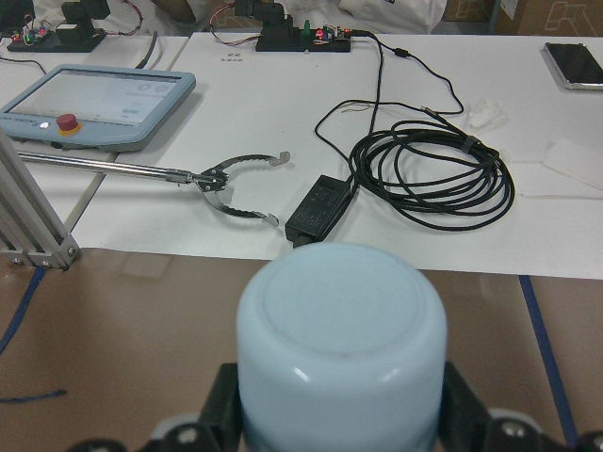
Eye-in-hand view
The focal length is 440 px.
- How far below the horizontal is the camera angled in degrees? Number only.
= 48
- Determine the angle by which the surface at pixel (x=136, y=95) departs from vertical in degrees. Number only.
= 89
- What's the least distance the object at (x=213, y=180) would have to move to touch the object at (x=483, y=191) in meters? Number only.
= 0.088
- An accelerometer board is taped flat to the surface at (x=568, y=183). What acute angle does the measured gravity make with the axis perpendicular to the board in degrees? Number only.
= 0
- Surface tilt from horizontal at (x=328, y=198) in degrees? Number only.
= 3
